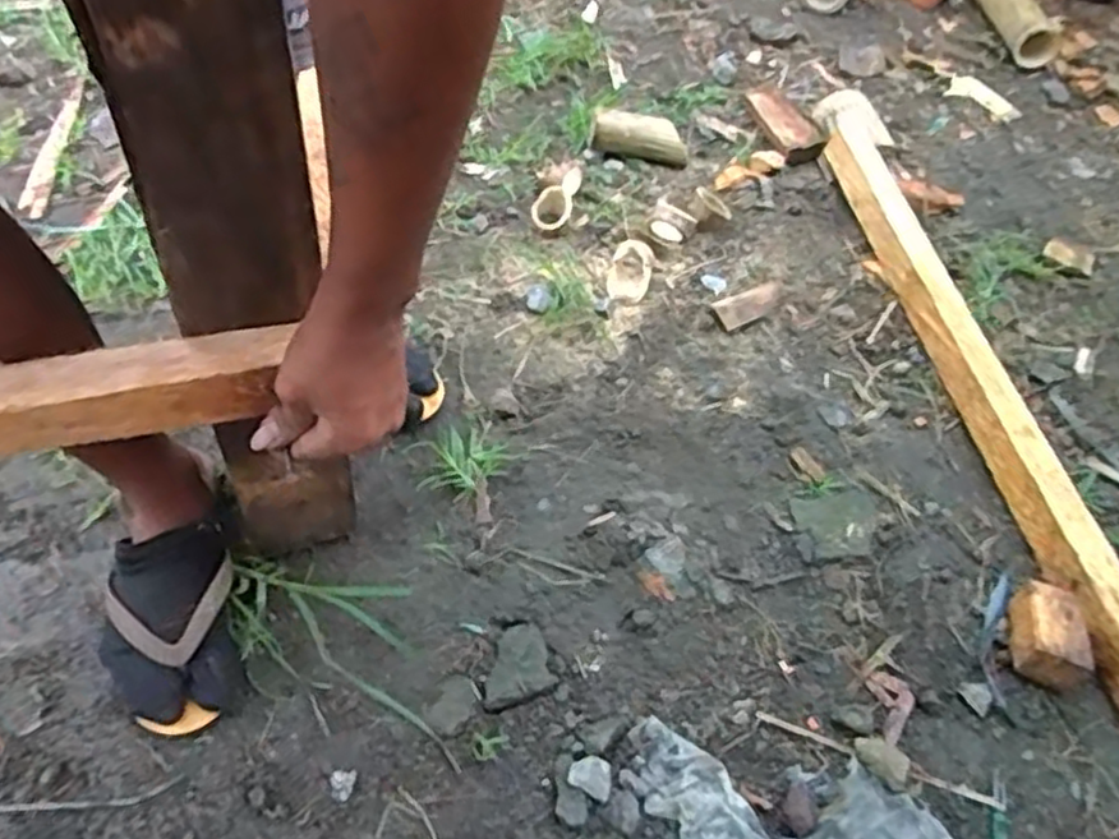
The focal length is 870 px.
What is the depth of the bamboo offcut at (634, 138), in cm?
120.1
